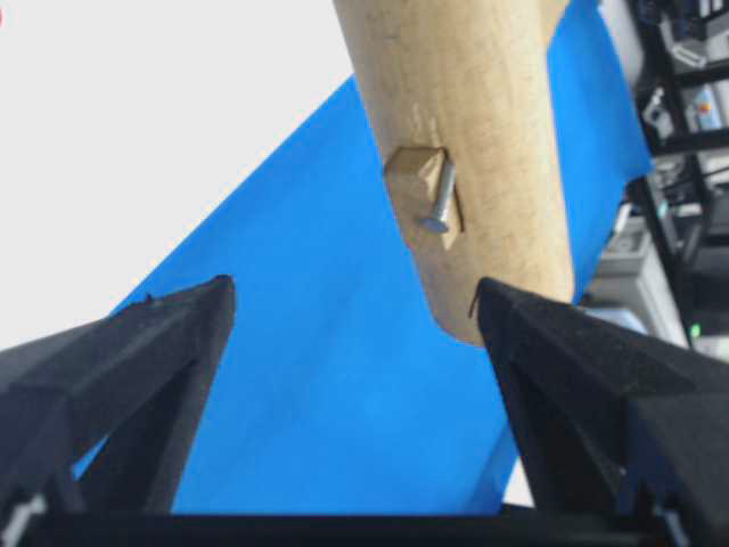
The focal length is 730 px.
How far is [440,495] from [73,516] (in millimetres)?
398

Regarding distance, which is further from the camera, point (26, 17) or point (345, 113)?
point (345, 113)

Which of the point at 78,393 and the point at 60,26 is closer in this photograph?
the point at 78,393

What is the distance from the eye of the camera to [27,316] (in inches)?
10.92

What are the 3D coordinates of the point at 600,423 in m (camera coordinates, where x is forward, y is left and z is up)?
(0.100, -0.035, -0.021)

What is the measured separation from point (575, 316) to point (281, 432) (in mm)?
254

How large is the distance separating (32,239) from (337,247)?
6.61 inches

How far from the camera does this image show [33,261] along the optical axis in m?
0.280

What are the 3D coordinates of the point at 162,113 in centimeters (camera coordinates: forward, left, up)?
(33.2, 8.7, 7.2)

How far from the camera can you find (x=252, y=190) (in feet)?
1.188

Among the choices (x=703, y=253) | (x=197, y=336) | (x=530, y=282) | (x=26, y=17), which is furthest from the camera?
(x=703, y=253)

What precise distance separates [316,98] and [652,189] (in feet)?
1.815

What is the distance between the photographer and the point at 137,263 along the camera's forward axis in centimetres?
31.5

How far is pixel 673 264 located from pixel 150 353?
2.827ft

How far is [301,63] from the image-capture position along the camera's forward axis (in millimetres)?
405

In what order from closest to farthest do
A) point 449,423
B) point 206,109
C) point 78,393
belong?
point 78,393, point 206,109, point 449,423

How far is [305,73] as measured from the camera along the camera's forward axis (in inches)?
16.06

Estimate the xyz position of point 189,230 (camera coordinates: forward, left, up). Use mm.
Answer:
(339, 76, 19)

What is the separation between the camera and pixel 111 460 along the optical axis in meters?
0.129

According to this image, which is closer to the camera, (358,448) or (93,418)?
(93,418)

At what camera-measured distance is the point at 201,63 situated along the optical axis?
13.80 inches

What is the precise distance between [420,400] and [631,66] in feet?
1.849

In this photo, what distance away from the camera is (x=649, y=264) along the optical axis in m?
0.780
